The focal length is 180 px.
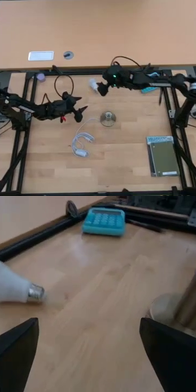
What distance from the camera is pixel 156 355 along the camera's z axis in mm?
94

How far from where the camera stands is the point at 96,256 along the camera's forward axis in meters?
0.37

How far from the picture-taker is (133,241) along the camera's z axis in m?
0.44

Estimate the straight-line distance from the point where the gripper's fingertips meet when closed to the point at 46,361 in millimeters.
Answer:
91

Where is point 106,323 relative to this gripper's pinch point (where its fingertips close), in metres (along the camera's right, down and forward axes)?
(0.014, 0.017, 0.117)

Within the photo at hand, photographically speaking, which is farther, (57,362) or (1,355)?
(57,362)

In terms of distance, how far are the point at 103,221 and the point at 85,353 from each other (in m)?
0.38

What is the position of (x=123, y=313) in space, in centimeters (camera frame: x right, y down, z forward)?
(3.3, 2.6, 24.6)

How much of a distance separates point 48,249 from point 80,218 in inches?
7.54

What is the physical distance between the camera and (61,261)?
0.34 meters

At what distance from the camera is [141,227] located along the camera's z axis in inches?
20.75

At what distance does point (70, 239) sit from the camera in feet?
1.40

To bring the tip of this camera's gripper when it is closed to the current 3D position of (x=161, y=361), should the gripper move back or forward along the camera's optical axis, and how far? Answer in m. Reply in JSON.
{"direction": "back", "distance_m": 0.019}

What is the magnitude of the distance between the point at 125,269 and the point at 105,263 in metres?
0.04

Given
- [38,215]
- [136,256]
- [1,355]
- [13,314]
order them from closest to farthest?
[1,355]
[13,314]
[136,256]
[38,215]

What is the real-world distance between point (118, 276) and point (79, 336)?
0.15 metres

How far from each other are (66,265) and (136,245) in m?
0.19

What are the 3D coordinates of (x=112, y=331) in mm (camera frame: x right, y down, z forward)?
(17, 45, 218)

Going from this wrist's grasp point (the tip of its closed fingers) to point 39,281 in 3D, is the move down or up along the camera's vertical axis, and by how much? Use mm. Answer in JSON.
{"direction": "up", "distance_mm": 41}

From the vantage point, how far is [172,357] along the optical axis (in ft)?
0.27

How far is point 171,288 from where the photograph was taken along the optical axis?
305 mm

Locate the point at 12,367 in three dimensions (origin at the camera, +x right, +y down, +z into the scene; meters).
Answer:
(-0.034, 0.030, 0.066)

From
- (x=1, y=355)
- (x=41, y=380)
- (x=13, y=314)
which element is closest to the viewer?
(x=1, y=355)

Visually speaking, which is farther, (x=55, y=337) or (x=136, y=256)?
(x=136, y=256)

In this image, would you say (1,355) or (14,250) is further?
(14,250)

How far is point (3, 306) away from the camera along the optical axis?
0.736 ft

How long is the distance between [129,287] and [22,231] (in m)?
0.32
